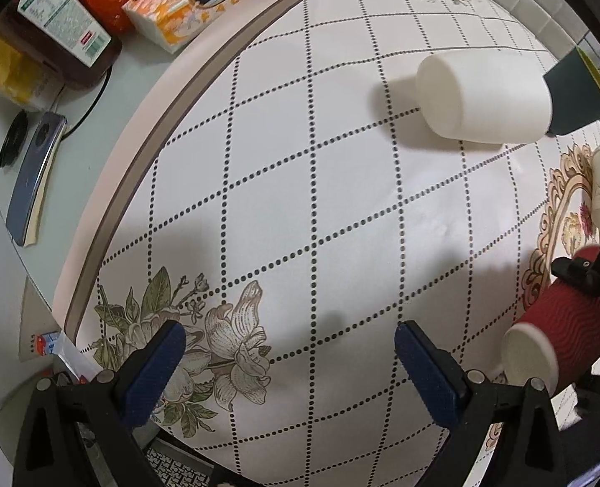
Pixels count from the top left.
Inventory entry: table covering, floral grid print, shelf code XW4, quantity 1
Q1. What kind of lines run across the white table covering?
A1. Dark dotted lines cross each other to form a grid.

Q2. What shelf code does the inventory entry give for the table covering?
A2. The shelf code given is XW4.

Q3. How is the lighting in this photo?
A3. Fairly even, with soft shadows

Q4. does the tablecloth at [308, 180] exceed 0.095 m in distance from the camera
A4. Yes

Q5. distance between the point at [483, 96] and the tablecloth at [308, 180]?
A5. About 0.140 m

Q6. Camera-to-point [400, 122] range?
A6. About 0.177 m

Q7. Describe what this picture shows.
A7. Gripper fingers reach over a table with a floral, grid-patterned covering, with paper-cup-like items lying on the right and a phone, a bottle and packages on a surface at the upper left.

